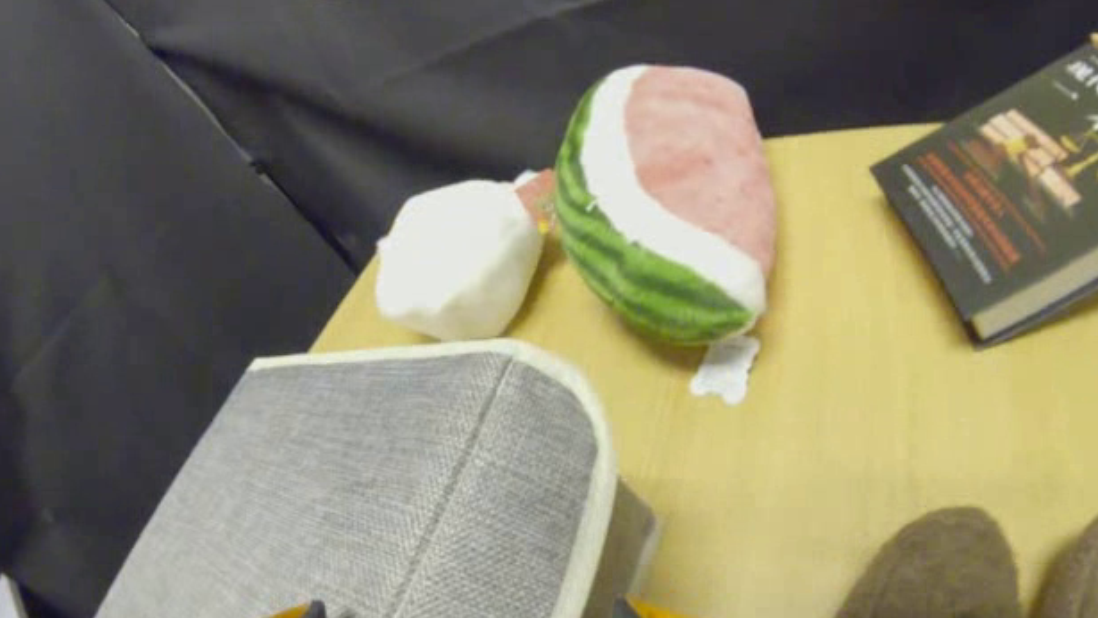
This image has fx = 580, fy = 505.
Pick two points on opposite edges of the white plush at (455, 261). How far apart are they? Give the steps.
Actual span ~ 13.5 cm
Edges: (377, 261), (540, 261)
Span in pixels = 540 - 377 = 163 px
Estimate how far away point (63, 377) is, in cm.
78.1
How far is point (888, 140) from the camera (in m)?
0.394
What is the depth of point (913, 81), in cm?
40.9
